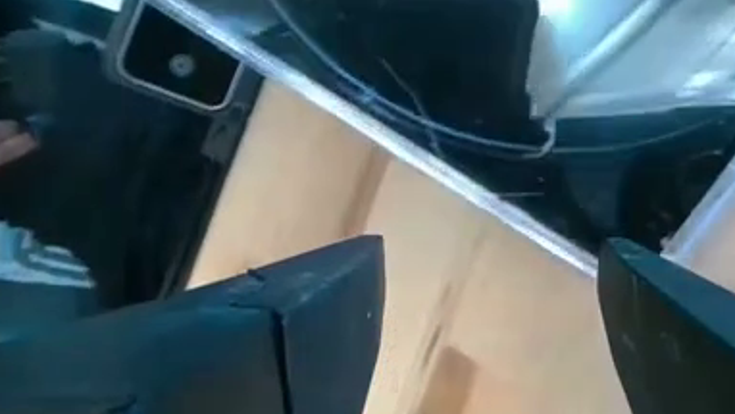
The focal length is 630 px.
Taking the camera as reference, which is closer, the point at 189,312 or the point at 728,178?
the point at 189,312

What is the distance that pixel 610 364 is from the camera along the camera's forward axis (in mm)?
119

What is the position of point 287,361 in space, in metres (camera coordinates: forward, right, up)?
(0.065, -0.008, -0.015)

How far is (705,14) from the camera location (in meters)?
0.116

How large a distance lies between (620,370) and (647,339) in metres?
0.013

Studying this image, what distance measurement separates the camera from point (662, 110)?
0.119m

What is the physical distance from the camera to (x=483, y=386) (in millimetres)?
142

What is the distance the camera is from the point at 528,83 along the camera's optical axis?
0.136 meters

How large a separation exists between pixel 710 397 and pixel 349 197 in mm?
139

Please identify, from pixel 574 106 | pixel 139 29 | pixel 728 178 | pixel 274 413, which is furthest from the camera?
pixel 139 29

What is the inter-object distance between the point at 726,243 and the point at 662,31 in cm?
4.6

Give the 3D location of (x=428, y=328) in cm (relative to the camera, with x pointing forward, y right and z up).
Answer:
(15.9, 1.6, -3.0)

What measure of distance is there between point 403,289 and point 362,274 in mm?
80

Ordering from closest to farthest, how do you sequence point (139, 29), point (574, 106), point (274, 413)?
point (274, 413) < point (574, 106) < point (139, 29)

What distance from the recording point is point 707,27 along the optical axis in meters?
0.115

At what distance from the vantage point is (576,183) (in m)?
0.130

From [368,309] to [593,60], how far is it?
0.258 ft

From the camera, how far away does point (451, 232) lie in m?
0.161

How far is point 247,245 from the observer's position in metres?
0.231

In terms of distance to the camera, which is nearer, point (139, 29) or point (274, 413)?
point (274, 413)

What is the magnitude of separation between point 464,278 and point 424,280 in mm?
14

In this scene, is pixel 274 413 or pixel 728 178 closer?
pixel 274 413

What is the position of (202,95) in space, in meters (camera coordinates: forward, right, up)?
(0.220, -0.056, 0.039)
